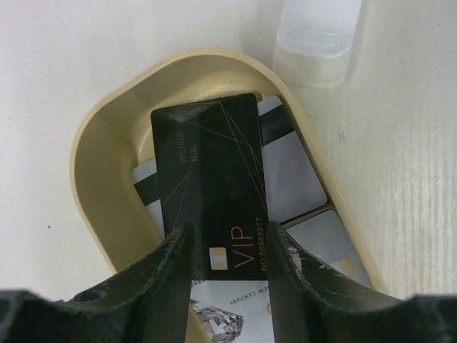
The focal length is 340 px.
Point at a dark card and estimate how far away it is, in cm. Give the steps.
Pixel: (206, 132)
Edge pixels: (203, 102), (222, 279)
Apparent size = √((222 − 203)² + (279 − 102)²) = 178 px
True size ≈ 7.9 cm
Distance = focal length × true size ÷ apparent size = 340 × 7.9 ÷ 178 = 15.1 cm
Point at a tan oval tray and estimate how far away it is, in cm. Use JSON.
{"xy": [208, 73], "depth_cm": 14.5}
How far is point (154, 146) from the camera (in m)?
0.153
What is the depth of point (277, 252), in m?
0.107
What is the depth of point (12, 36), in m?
0.186
